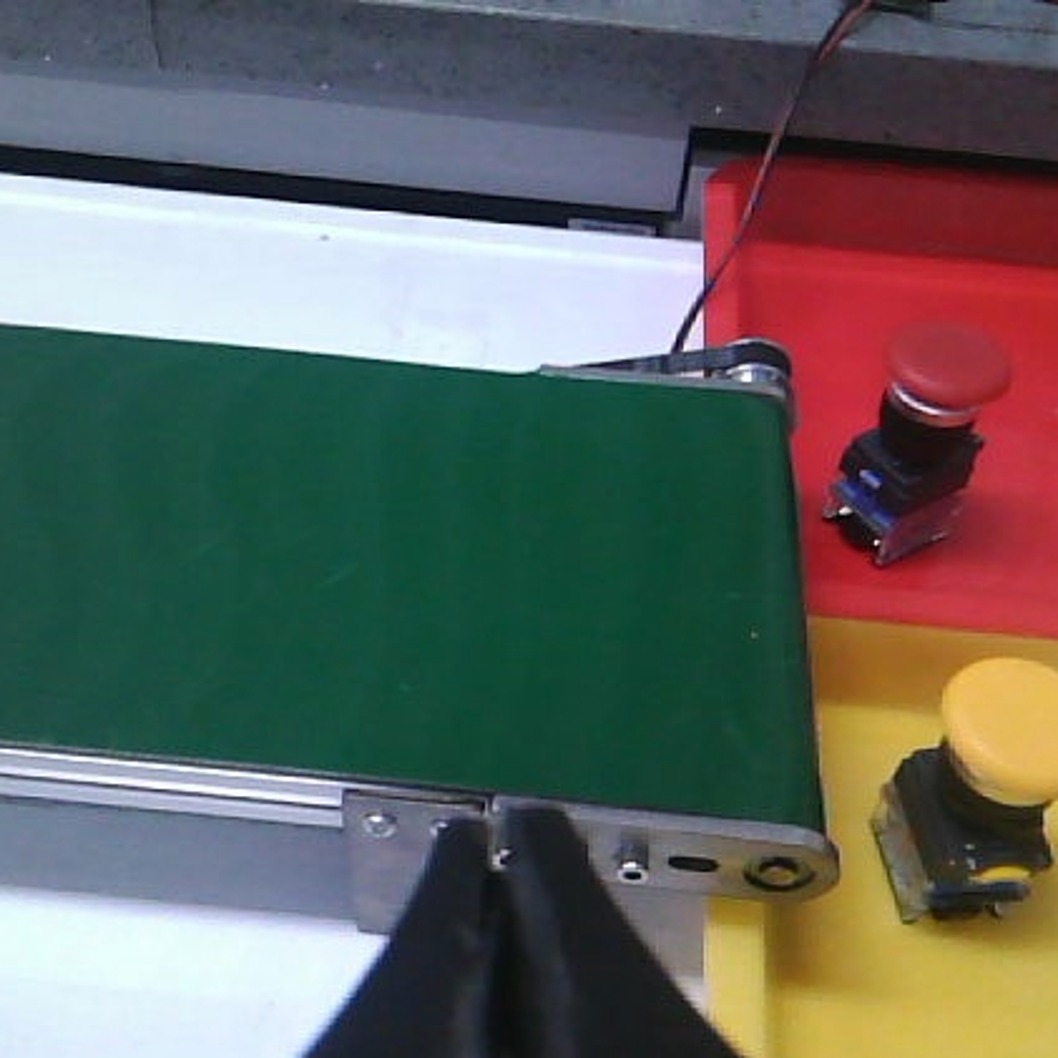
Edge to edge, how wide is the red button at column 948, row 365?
approximately 3.5 cm
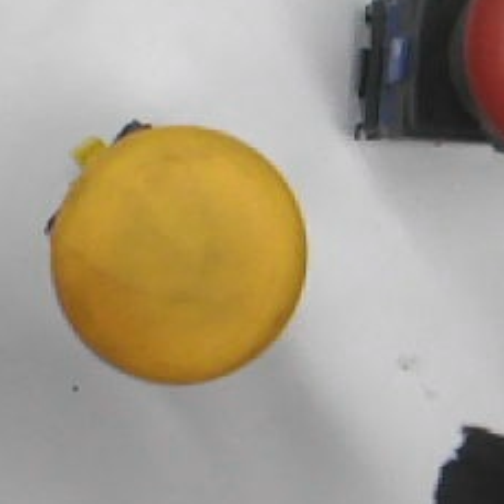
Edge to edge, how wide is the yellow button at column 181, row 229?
approximately 3.7 cm
